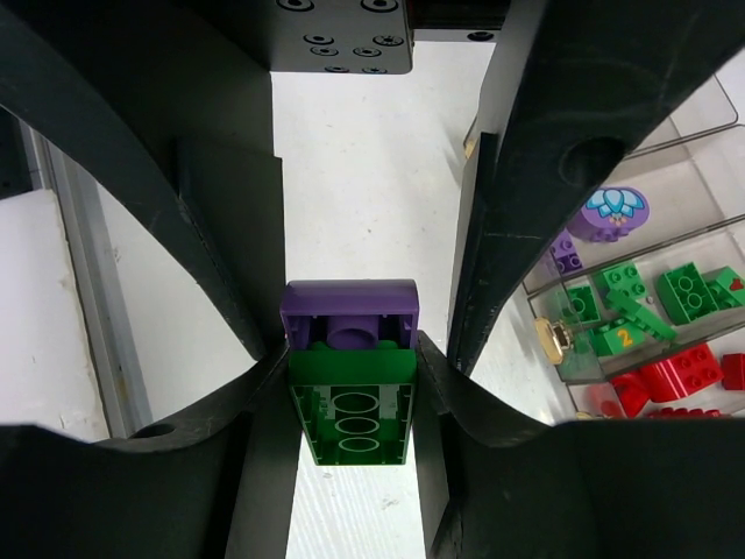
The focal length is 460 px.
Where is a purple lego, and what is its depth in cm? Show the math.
Position in the image: (350, 313)
Edge pixels: (281, 316), (417, 314)
Size in the image = √((417 - 281)² + (316 - 314)²) = 136 px
Real size ≈ 3.3 cm
Depth = focal length · real size / size in the image = 460 · 3.3 / 136 = 11.2 cm
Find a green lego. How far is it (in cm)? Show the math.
Position in the image: (687, 299)
Edge pixels: (672, 270), (696, 318)
Size in the image = √((696 - 672)² + (318 - 270)²) = 54 px
Real size ≈ 4.6 cm
Depth = focal length · real size / size in the image = 460 · 4.6 / 54 = 39.2 cm
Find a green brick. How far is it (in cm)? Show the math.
Position in the image: (617, 337)
Edge pixels: (611, 322), (623, 352)
Size in the image = √((623 - 611)² + (352 - 322)²) = 32 px
Real size ≈ 2.5 cm
Depth = focal length · real size / size in the image = 460 · 2.5 / 32 = 35.9 cm
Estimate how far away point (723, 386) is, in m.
0.402
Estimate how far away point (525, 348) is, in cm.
39.9
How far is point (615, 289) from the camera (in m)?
0.395
